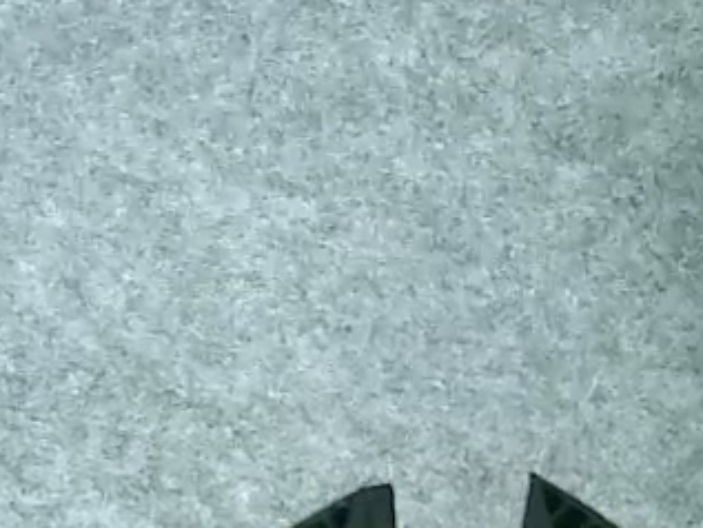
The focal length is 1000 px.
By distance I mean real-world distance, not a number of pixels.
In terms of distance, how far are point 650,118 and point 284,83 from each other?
8.8cm

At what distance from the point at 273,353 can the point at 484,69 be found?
0.286ft

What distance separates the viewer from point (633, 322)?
23.3 centimetres

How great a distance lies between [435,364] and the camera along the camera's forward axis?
9.66 inches

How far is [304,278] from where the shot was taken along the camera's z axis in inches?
9.92

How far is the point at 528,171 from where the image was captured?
0.777 feet

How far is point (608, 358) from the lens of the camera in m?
0.235

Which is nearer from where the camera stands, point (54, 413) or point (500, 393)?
point (500, 393)

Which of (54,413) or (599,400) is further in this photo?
(54,413)

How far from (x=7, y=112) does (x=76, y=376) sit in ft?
0.226

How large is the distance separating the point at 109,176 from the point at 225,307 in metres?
0.044

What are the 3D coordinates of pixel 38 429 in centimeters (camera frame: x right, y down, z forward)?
(-8.2, 4.4, 27.2)

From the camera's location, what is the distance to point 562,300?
237mm

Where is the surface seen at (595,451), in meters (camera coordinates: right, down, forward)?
(0.059, 0.045, 0.236)

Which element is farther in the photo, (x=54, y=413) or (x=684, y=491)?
(x=54, y=413)

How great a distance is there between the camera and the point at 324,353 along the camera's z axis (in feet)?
0.827

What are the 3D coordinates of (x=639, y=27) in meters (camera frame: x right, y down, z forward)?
(0.066, -0.054, 0.229)

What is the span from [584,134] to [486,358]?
58 mm

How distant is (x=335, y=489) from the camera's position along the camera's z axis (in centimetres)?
25.4

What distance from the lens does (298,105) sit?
0.819ft

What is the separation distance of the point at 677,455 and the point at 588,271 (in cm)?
4.9
